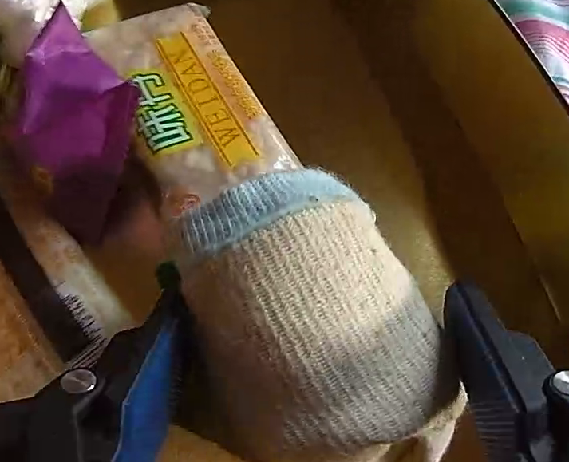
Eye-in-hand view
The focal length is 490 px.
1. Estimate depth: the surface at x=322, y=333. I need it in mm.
Approximately 90 mm
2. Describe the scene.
Two dark gripper fingers are on either side of a beige ribbed knit item with a light blue edge. Behind it are a clear snack pack with a yellow and green label and a shiny purple wrapper. They sit on a brownish-gold surface with a raised side.
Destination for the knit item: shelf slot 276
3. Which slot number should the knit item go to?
The knit item should go to shelf slot 276.
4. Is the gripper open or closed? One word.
Open
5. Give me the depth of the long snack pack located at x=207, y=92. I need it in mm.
Approximately 149 mm
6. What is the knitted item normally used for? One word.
Wearing
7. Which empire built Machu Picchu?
The Inca Empire
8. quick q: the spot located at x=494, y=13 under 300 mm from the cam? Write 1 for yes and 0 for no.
1
